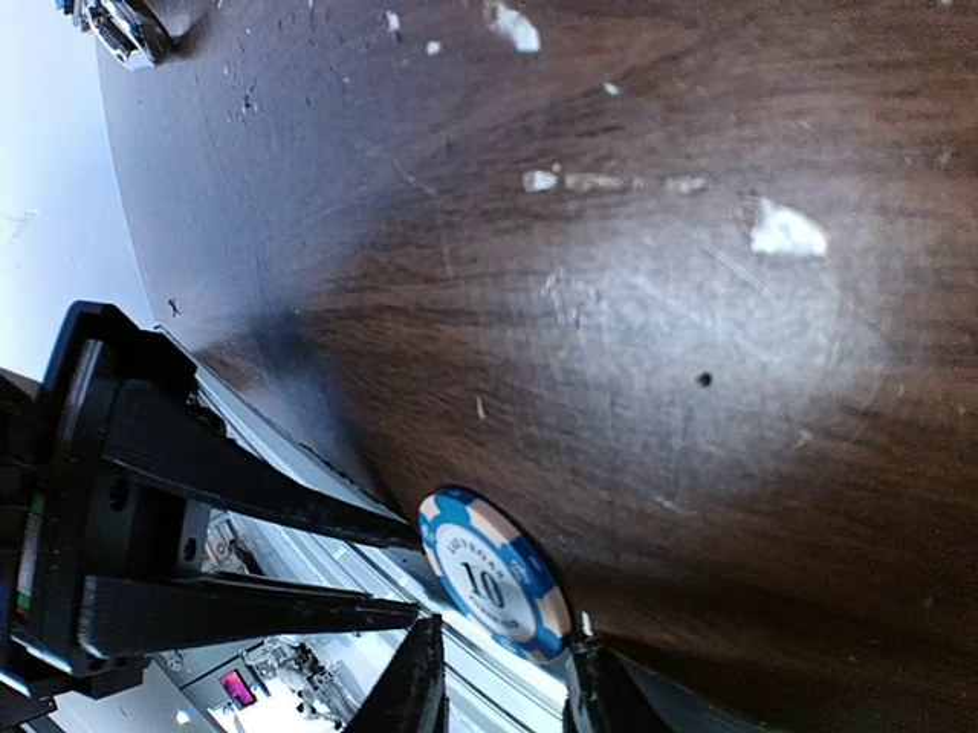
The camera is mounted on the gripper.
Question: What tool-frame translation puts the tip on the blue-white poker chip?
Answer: Left: 2 mm; up: 17 mm; forward: 1 mm.

